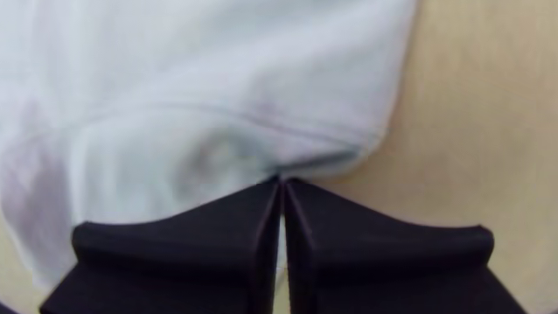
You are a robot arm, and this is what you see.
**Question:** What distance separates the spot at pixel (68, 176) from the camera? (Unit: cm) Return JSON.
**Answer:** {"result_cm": 14.8}

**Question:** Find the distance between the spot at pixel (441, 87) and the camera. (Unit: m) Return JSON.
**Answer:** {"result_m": 0.091}

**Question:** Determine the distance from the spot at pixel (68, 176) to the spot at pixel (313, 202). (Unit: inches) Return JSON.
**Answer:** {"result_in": 6.0}

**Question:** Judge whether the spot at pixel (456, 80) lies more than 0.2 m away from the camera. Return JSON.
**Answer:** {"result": false}

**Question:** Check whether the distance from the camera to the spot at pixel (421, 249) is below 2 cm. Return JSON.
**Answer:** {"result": false}

